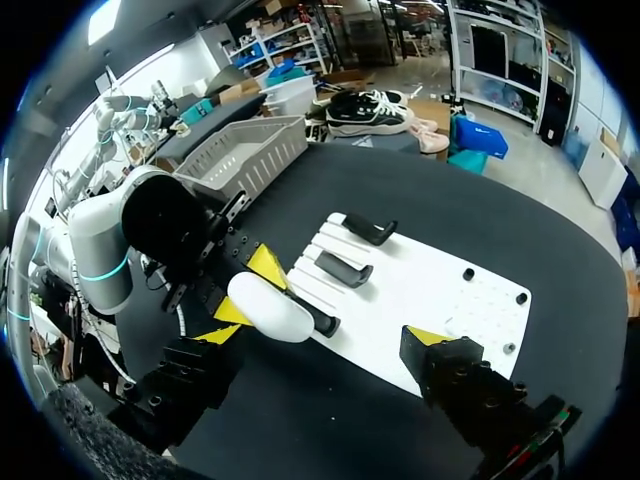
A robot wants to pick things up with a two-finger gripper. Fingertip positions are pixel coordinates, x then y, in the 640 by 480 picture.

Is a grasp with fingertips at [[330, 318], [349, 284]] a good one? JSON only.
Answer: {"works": false, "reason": "finger_hits_object"}

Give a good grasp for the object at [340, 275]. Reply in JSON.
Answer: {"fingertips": [[335, 291], [354, 260]]}

